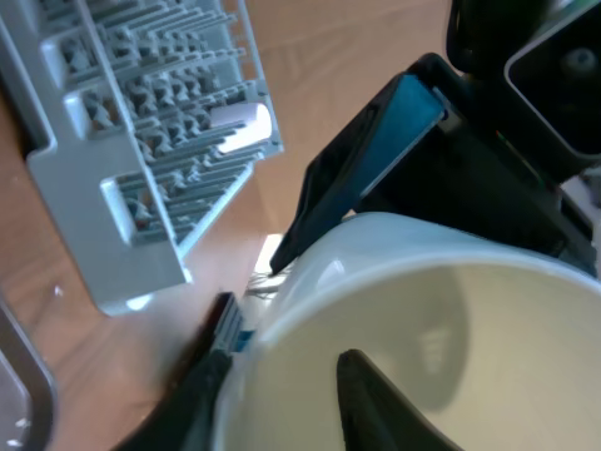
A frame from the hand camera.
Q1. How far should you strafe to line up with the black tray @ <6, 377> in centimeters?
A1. 19.5 cm left

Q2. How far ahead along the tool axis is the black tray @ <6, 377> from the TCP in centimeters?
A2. 13.9 cm

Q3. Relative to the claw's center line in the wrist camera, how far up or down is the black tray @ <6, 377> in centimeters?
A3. 15.1 cm down

